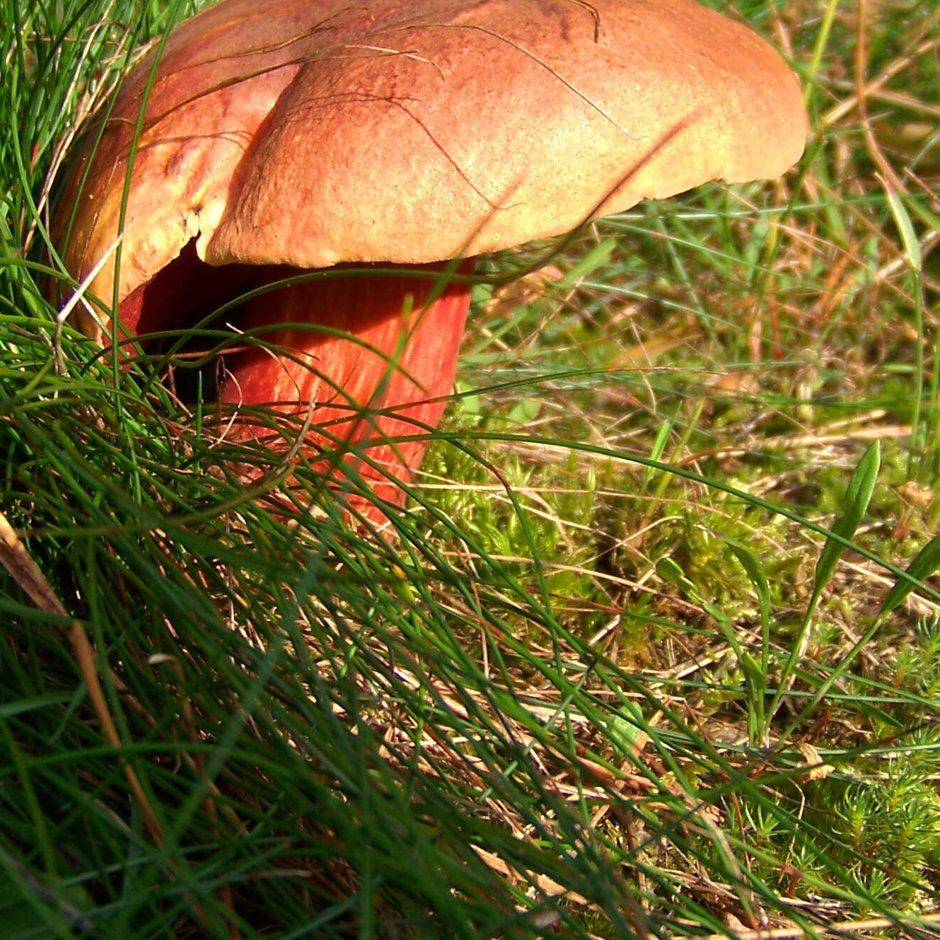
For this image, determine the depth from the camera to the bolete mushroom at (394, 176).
17.2 cm.

